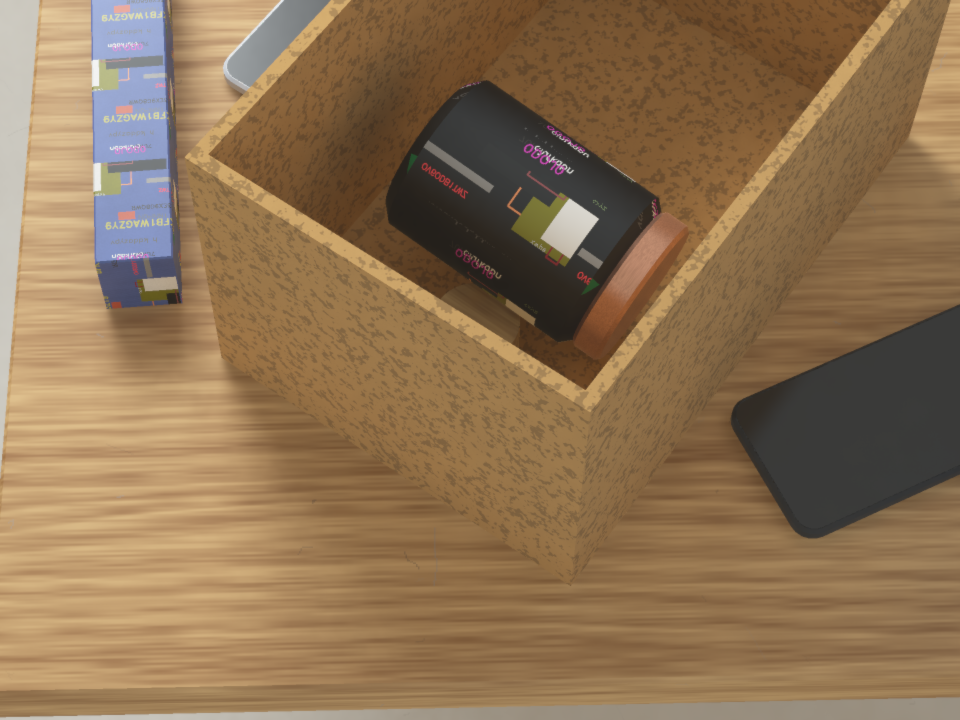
the jar at pixel (534, 218) camera distance = 1004mm
pixel (193, 228) observed depth = 1122mm
distance camera to pixel (742, 153) = 1142mm
camera range to pixel (779, 652) = 1019mm
camera range to pixel (435, 288) = 1103mm
